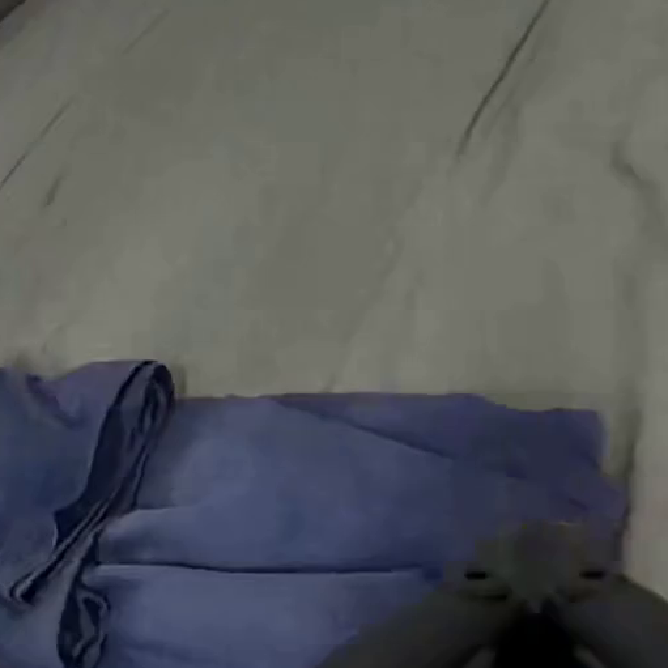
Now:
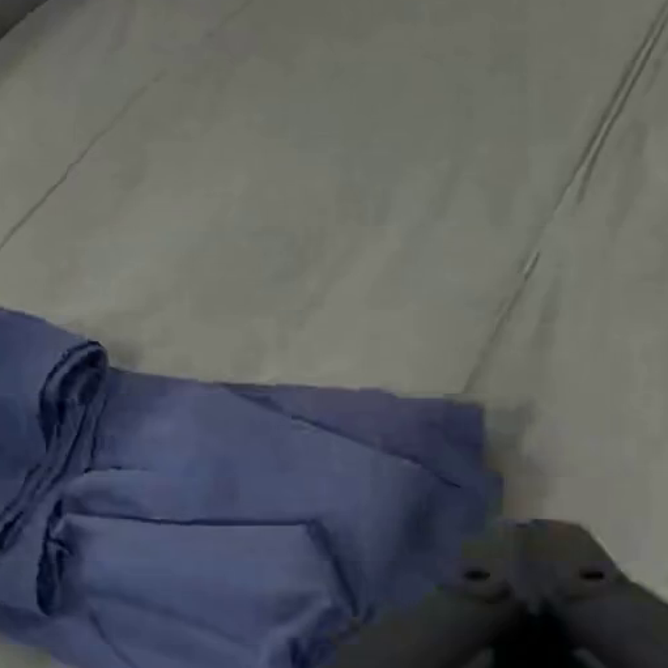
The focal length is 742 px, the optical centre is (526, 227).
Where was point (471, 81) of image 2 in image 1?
[362, 69]
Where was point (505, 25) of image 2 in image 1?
[399, 11]
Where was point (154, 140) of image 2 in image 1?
[72, 157]
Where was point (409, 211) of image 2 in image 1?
[294, 200]
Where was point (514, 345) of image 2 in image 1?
[379, 326]
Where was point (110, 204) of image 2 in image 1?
[29, 223]
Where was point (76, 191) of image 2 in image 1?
[1, 214]
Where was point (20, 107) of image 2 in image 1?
out of view
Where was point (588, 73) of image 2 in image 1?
[475, 49]
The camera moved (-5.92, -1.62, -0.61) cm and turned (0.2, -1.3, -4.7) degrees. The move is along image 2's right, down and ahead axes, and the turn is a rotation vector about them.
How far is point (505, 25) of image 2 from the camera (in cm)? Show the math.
Match in image 1: (399, 11)
Lens distortion: too large to triangulate
Estimated depth: about 60.6 cm
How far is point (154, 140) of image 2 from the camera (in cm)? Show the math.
Match in image 1: (72, 157)
Lens distortion: too large to triangulate
Estimated depth: about 59.8 cm
